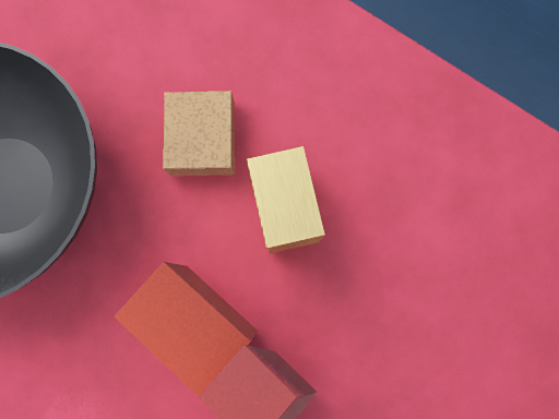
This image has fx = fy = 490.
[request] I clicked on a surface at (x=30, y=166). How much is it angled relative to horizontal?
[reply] Approx. 0°
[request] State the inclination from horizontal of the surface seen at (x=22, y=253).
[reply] Approx. 36°
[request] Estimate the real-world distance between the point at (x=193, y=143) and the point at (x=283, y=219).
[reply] Approx. 104 mm
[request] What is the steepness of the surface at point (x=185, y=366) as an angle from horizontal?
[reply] Approx. 0°
